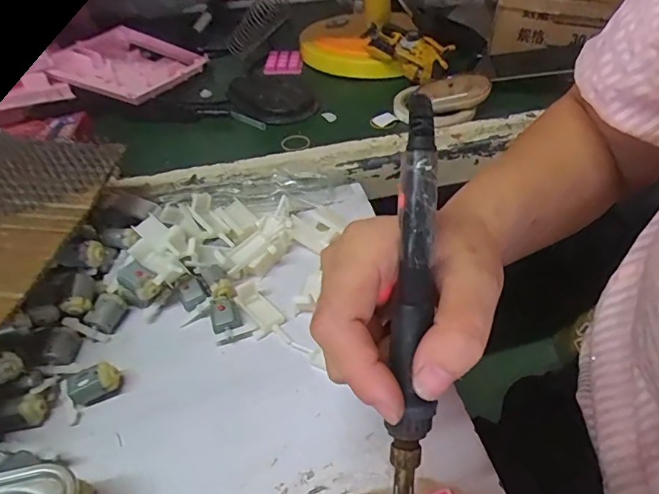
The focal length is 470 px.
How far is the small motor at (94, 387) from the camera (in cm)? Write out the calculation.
Opposite edges: (67, 395), (121, 372)
Real size ≈ 3.8 cm
Apparent size = √((121 - 67)² + (395 - 372)²) = 59 px
Distance from the camera = focal length · real size / apparent size = 470 · 3.8 / 59 = 30.3 cm
